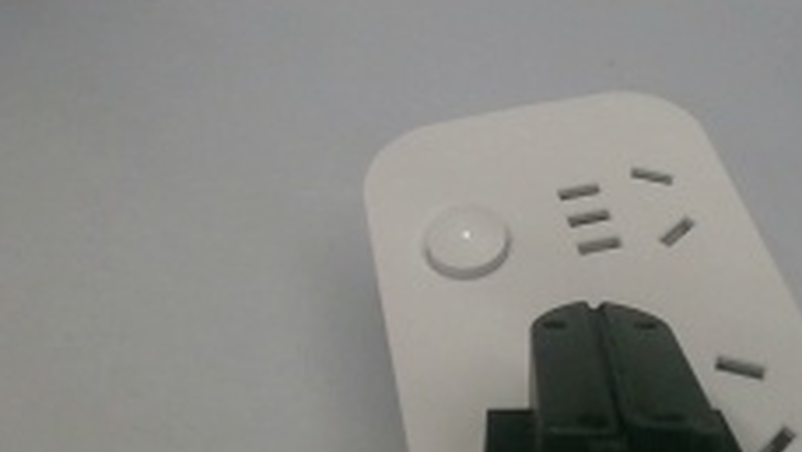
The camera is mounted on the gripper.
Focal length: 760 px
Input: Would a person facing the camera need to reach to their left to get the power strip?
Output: yes
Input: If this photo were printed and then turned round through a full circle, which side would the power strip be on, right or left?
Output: right
